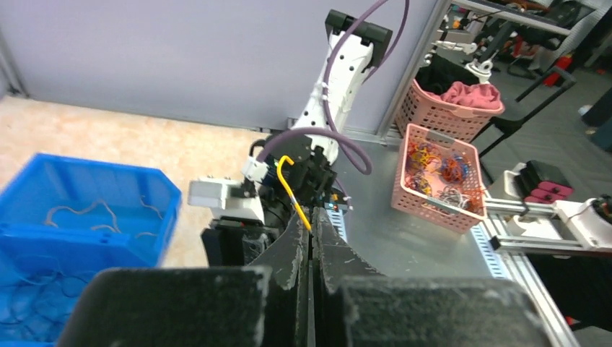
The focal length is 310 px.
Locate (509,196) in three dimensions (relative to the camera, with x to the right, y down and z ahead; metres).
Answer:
(1.208, 0.143, 1.884)

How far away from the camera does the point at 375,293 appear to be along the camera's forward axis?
0.03 meters

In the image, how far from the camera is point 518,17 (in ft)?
2.80

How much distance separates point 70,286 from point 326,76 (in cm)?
51.7

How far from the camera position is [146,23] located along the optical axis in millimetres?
733

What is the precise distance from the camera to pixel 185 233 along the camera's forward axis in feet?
2.02

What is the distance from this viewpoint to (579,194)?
100.20 inches

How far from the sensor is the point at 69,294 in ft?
1.59

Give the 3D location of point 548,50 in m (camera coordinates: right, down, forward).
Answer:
(3.489, -1.805, 4.519)

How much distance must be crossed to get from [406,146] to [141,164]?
2.164ft

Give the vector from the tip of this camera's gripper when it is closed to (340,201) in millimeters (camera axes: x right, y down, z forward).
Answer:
(71, 48, 611)

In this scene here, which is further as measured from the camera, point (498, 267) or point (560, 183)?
point (560, 183)

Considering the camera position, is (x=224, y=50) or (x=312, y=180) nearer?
(x=312, y=180)

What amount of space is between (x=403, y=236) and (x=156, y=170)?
0.55 meters

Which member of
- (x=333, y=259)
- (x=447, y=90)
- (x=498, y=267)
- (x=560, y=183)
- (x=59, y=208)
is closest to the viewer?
(x=333, y=259)

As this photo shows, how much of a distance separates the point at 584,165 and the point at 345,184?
10.758 feet

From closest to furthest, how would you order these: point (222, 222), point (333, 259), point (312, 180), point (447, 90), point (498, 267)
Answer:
point (333, 259) → point (222, 222) → point (312, 180) → point (498, 267) → point (447, 90)

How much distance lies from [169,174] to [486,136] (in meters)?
2.50

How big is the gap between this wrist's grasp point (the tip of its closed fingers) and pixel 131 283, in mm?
117

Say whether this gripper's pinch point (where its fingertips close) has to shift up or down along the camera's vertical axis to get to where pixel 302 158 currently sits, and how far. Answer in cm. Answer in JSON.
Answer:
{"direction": "up", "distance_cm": 3.7}

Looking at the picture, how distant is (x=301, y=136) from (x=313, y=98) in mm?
95

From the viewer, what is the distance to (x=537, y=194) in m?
1.81

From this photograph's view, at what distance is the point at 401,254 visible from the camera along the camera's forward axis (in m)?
0.69

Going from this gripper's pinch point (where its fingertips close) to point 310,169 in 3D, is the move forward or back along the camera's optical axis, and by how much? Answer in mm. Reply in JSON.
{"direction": "forward", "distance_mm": 285}

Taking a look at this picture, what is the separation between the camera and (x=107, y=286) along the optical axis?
0.03 m

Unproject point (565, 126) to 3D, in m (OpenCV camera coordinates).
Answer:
(2.879, -0.535, 3.486)

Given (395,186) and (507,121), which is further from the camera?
(507,121)
